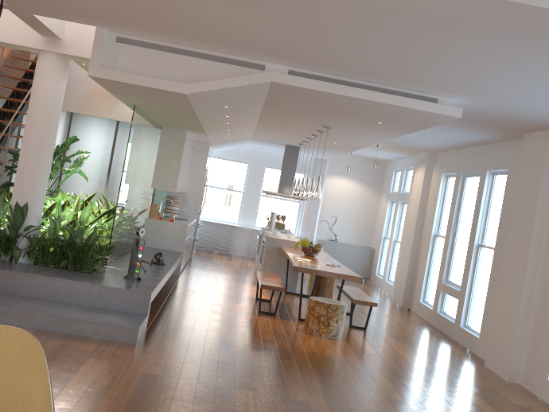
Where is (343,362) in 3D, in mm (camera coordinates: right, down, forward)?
(683, 1546, 6994)

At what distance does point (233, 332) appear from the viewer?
752 cm

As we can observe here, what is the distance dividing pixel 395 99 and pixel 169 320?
3347 mm

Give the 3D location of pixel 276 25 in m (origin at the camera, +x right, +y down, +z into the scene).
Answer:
(0.01, -1.29, 5.03)

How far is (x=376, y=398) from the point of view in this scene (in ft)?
19.1

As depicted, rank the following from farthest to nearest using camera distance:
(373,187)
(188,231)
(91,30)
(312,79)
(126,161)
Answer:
(373,187) > (188,231) > (126,161) > (91,30) > (312,79)

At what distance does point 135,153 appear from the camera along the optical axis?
352 inches

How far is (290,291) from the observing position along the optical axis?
11546 millimetres

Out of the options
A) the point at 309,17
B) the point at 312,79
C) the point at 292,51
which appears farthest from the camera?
the point at 312,79

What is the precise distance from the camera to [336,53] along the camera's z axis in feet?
18.3

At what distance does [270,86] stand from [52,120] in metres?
2.41

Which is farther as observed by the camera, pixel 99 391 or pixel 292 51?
pixel 292 51

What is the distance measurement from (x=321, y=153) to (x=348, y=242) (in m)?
2.47

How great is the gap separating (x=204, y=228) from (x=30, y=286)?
30.8 feet

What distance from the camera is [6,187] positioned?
10334 millimetres

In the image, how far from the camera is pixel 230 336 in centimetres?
729

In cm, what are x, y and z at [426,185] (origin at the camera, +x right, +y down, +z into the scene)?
(263, -35, 1206)

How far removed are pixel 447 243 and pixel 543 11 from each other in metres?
7.44

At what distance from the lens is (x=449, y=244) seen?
34.4 ft

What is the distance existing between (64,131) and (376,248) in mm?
7137

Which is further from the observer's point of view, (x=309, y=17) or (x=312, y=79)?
(x=312, y=79)

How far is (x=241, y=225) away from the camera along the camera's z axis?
1635 cm

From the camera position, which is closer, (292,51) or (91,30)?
(292,51)
